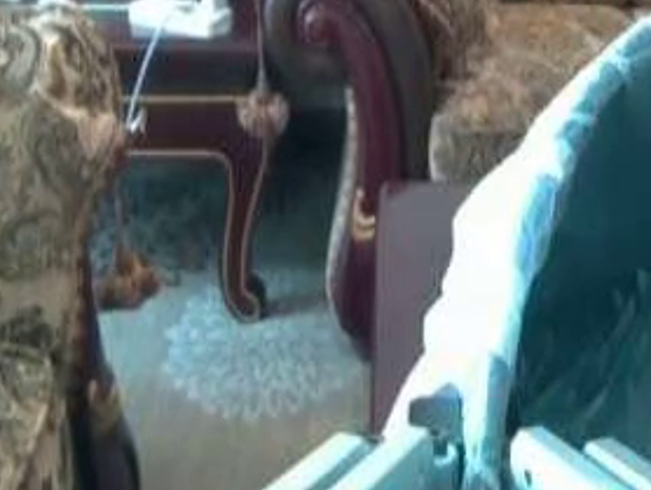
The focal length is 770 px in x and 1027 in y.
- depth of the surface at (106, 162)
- 0.980m
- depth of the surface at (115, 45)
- 1.526m
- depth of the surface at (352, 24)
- 1.377m
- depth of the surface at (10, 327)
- 0.953m
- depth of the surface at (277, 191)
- 2.151m
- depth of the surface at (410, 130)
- 1.440m
